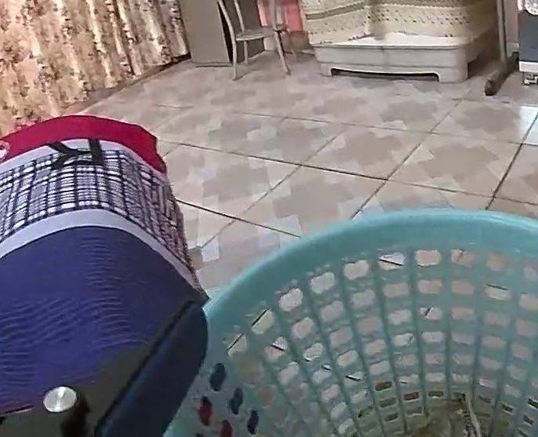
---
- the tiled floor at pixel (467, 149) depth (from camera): 132.5 cm
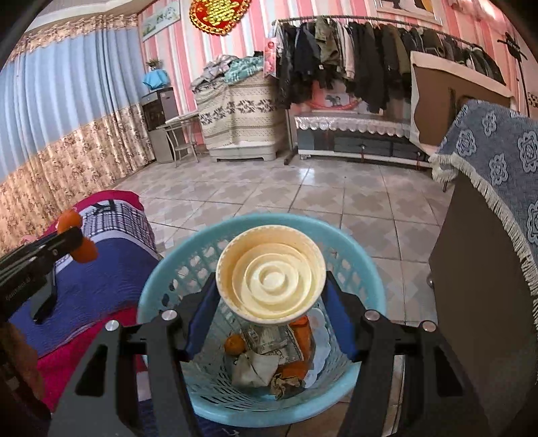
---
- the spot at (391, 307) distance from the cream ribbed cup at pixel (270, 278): 71.0 cm
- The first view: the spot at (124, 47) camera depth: 273.7 cm
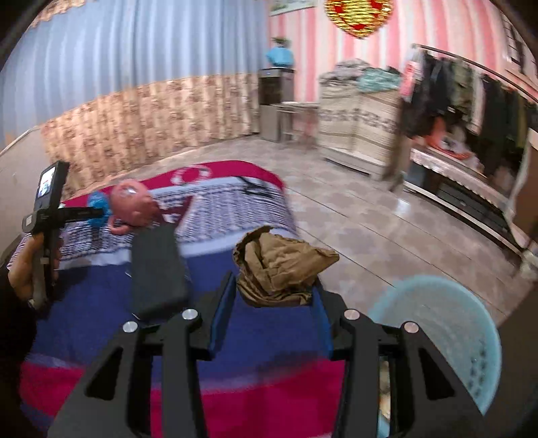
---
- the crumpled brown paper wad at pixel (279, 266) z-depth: 10.7 cm
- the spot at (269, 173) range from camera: 52.0 cm
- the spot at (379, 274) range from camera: 85.6 cm
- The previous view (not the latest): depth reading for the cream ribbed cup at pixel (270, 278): 11.5 cm
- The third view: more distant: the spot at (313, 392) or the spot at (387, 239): The spot at (387, 239)
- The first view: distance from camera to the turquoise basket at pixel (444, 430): 33.0 cm
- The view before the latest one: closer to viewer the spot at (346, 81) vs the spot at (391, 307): The spot at (391, 307)
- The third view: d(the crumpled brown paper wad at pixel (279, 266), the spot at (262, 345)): 12.0 cm
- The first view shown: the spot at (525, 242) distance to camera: 25.3 cm
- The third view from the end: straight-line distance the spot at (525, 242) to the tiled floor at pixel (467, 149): 117.6 cm
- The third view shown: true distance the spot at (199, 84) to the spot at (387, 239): 251.4 cm
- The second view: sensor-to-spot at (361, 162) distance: 166.1 cm
